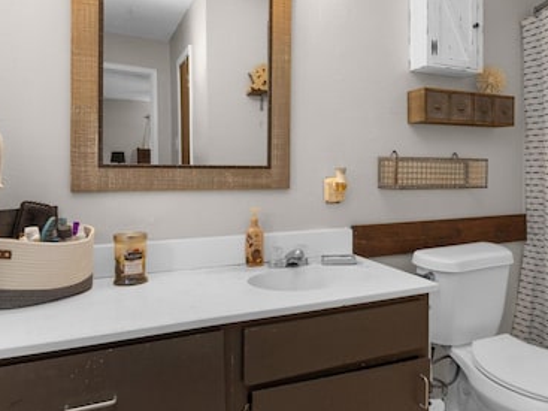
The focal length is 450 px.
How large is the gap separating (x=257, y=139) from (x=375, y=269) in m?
0.65

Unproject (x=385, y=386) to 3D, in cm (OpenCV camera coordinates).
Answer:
(33, 52, 129)

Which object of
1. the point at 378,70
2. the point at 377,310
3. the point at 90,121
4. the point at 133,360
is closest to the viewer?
the point at 133,360

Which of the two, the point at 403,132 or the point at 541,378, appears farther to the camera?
the point at 403,132

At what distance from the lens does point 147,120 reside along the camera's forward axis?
159 centimetres

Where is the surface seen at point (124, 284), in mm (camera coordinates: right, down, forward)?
(-433, 233, 1450)

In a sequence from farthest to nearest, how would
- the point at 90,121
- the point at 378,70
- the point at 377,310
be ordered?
the point at 378,70 → the point at 90,121 → the point at 377,310

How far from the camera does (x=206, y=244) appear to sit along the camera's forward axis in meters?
1.65

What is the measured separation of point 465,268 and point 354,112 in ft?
2.55

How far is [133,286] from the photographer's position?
144cm

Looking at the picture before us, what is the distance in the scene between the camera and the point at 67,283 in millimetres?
1293

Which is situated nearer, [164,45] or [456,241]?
[164,45]

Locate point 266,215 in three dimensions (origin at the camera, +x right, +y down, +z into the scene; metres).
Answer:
(-0.02, 0.04, 1.76)

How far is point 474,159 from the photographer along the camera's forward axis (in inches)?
81.3

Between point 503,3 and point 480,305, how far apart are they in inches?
58.8

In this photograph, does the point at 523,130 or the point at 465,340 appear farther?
the point at 523,130

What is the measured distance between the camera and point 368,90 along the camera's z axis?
73.0 inches

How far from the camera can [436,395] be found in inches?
76.9

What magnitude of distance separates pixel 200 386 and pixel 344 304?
41 centimetres

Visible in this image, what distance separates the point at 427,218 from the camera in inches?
78.5

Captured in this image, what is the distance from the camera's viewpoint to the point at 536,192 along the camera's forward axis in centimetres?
214

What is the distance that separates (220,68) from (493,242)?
1.52m

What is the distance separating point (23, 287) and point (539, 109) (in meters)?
2.24
